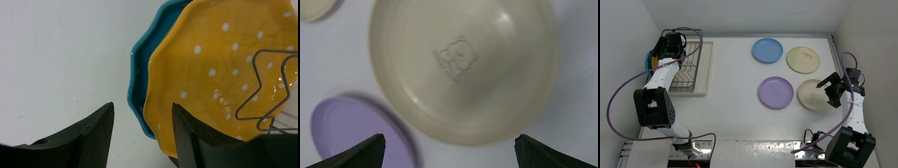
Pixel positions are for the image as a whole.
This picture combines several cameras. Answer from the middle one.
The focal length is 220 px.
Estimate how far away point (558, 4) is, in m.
0.19
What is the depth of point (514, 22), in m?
0.20
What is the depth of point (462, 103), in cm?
25.7
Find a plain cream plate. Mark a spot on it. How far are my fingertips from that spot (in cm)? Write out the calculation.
Where the fingertips would meet: pixel (449, 138), depth ≈ 14.9 cm
Plain cream plate: pixel (460, 53), depth ≈ 23.3 cm
Ahead = object depth − fingertip depth = 23.3 − 14.9 = 8.4 cm
Right of the fingertips ≈ 1.1 cm
Down from the fingertips ≈ -7.7 cm
Total distance = √(ahead² + right² + down²) = √(8.4² + 1.1² + (-7.7)²) = 11.4 cm
